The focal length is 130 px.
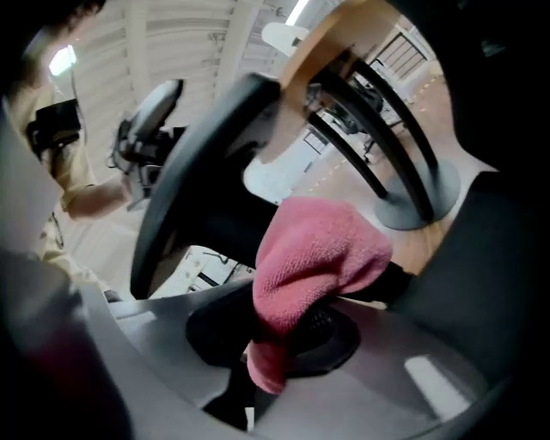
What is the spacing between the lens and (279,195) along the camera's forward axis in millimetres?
4216

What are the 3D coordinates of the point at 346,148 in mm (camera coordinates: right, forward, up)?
(405, 643, 392)

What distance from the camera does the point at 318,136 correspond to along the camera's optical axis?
4.188 meters

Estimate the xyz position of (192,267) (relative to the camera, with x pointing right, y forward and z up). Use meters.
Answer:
(-1.689, 2.222, -1.035)

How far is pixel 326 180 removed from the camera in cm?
202.1

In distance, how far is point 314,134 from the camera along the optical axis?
13.722ft

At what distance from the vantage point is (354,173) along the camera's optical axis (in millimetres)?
1320

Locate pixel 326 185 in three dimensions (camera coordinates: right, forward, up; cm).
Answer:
(77.2, 187.4, 47.2)

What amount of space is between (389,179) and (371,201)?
224mm

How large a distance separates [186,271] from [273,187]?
11.128 ft

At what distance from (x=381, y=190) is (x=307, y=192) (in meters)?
1.920

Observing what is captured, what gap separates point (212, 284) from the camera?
7.271ft

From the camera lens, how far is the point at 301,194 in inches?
114.41

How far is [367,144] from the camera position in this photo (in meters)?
1.317

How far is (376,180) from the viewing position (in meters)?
0.682
